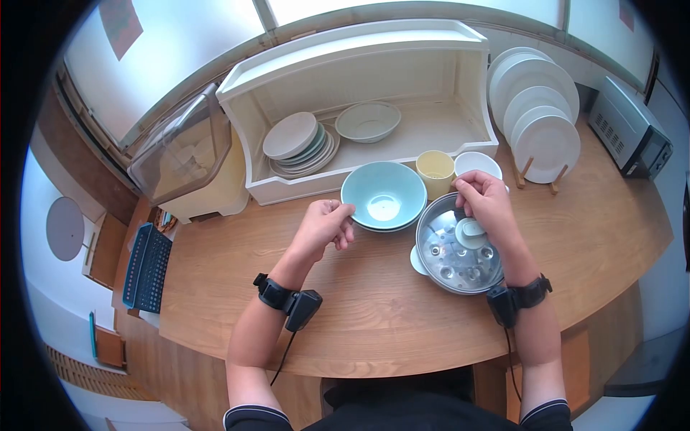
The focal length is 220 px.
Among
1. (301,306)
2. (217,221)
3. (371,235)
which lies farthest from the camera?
(217,221)

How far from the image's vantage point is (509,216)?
0.251 m

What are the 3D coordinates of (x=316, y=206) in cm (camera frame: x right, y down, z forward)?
(-7.0, -2.3, 33.9)

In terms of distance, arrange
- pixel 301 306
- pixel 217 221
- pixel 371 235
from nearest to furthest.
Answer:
1. pixel 301 306
2. pixel 371 235
3. pixel 217 221

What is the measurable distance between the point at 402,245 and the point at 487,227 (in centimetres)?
17.0

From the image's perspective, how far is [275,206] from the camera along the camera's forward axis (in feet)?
1.639

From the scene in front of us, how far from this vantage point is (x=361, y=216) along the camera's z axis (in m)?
0.418

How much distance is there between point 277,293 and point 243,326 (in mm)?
77

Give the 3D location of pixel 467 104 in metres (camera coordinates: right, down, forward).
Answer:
(0.276, -0.308, 0.482)

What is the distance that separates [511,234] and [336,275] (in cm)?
30.0

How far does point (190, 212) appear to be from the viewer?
1.686 feet

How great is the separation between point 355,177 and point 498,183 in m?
0.249

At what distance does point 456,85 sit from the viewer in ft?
1.633

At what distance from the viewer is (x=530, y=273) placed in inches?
9.19

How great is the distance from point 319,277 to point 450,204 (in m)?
0.273

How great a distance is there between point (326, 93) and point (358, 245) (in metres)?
0.427

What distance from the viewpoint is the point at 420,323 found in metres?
0.330

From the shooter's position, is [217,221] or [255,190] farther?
[217,221]

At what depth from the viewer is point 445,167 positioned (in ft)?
1.676

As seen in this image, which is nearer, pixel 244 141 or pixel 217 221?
pixel 244 141

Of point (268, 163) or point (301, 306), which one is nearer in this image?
point (301, 306)

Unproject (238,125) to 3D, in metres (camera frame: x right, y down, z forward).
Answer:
(-0.282, -0.218, 0.416)

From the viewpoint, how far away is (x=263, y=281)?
0.938 ft
